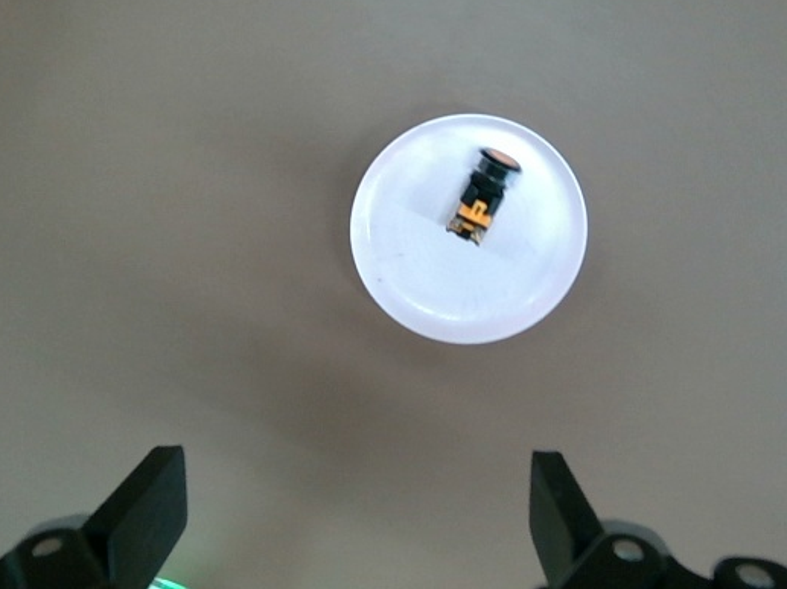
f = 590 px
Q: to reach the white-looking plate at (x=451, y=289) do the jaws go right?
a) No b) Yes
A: b)
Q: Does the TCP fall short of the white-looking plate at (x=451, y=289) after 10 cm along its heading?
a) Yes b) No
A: a)
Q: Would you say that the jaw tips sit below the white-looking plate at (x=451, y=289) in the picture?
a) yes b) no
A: a)
